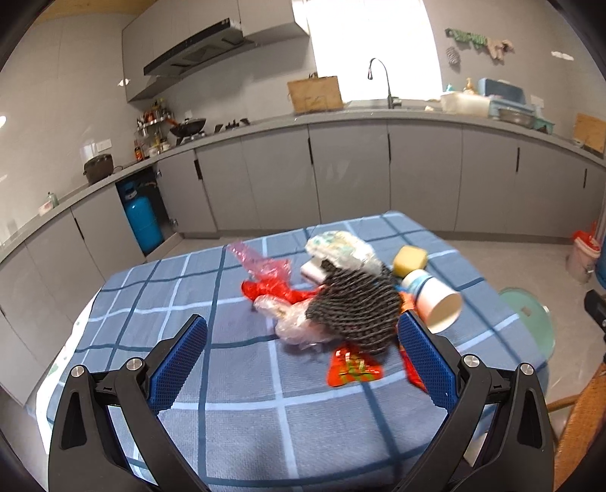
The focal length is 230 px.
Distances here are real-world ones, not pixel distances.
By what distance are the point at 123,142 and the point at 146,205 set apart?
776 millimetres

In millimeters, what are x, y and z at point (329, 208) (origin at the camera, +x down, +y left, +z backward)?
(-240, -174, -1378)

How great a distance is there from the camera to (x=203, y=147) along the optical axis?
1.369m

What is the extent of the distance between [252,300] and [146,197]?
1794 mm

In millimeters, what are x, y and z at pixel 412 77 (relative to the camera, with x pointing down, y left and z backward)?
(-1240, -812, -1212)

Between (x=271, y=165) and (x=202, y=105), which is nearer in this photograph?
(x=271, y=165)

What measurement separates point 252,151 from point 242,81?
849 millimetres

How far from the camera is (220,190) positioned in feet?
4.973

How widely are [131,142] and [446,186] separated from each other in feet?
8.561

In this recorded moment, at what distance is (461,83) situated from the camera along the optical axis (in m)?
1.073

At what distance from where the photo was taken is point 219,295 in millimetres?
423

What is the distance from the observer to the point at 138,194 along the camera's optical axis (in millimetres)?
1581

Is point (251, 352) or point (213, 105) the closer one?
point (251, 352)

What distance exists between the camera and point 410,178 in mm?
1132

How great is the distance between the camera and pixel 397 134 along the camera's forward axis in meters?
1.024

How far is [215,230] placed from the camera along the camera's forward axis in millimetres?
1730

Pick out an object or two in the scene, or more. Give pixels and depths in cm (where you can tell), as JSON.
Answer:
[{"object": "yellow sponge", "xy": [409, 259], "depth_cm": 38.4}, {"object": "crumpled wipe pack", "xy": [341, 248], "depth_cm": 36.6}, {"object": "pink bag", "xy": [261, 261], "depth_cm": 35.5}, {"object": "clear plastic bag", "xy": [292, 322]}, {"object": "blue checked tablecloth", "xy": [242, 382], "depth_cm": 26.3}, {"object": "paper cup", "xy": [436, 299], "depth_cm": 25.9}]

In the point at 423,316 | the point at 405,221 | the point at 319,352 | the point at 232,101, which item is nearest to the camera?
the point at 423,316
